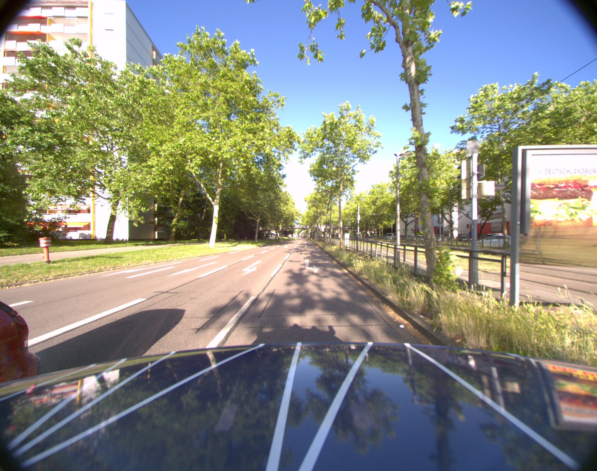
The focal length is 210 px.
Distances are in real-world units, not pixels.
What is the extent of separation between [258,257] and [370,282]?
11.5m

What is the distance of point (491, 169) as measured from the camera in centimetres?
2023

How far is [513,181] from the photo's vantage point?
10.8 ft

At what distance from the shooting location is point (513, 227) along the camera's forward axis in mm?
3280

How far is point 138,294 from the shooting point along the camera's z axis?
6.54 metres

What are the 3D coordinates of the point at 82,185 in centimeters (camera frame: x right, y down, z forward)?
(-1828, -443, 1766)

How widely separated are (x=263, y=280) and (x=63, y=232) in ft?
72.3

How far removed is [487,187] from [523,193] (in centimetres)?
265

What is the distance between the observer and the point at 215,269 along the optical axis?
11113mm

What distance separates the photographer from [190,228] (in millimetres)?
37348

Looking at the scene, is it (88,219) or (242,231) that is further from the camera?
(242,231)

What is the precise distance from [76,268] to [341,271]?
41.2 ft

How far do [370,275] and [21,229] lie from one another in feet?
75.3

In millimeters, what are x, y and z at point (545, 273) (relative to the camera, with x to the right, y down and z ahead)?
(3725, 542, 3178)

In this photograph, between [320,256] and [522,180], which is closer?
[522,180]

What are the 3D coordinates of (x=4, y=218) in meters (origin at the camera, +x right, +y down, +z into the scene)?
(-18.92, -1.24, 13.46)

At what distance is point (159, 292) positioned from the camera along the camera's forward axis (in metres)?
6.83

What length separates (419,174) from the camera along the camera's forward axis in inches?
169

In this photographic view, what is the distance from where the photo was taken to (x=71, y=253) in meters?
14.5

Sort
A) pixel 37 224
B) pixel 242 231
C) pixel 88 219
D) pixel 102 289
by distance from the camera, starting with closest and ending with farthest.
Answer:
pixel 102 289, pixel 37 224, pixel 88 219, pixel 242 231

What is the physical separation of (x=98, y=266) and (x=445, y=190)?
15160 millimetres

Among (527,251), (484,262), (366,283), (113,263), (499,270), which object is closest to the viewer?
(527,251)

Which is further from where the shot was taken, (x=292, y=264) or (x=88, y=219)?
(x=88, y=219)
